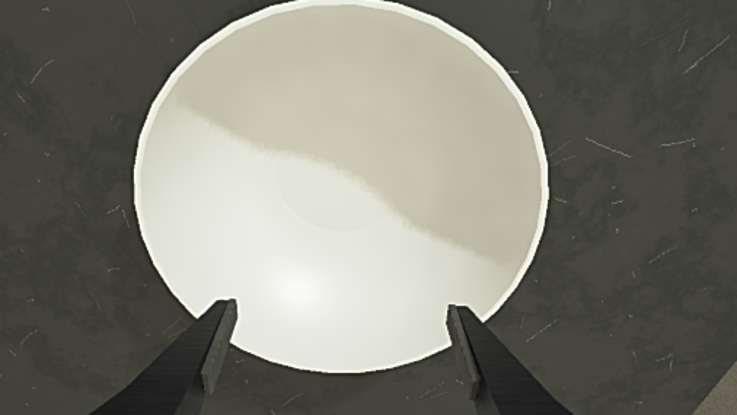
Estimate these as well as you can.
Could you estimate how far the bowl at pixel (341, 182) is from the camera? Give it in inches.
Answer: Its depth is about 11.1 inches.
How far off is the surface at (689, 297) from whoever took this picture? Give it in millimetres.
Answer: 332 millimetres or so.
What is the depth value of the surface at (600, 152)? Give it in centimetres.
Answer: About 28.4 centimetres from the camera.
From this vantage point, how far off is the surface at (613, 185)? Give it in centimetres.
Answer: It's 29.4 centimetres away.
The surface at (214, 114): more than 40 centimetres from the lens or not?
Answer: Nope
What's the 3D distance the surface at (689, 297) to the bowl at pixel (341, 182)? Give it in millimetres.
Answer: My estimate is 251 millimetres.
